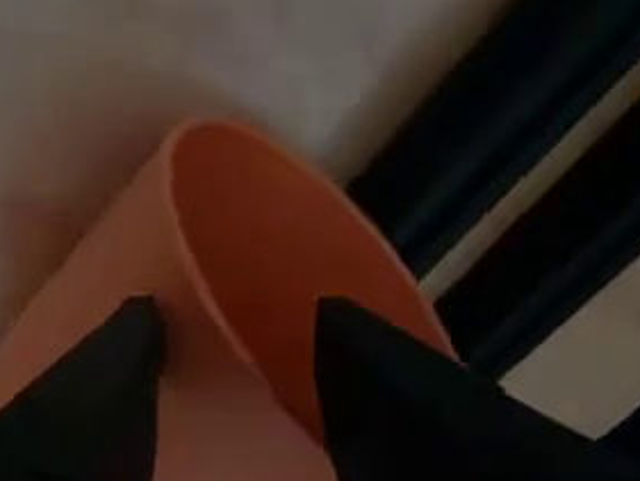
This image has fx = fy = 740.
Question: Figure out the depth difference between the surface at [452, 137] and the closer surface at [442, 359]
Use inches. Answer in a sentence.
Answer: The surface at [452, 137] is 3.8 inches farther back.

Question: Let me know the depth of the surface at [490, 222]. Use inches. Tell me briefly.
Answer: 8.9 inches.

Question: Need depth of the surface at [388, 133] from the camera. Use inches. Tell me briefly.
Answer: About 7.3 inches.

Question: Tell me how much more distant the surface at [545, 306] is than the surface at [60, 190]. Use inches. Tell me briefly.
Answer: Just about 3.1 inches.

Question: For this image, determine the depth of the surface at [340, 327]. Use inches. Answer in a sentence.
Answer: That's 3.8 inches.

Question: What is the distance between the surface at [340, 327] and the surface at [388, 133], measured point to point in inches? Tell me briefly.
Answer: About 3.8 inches.

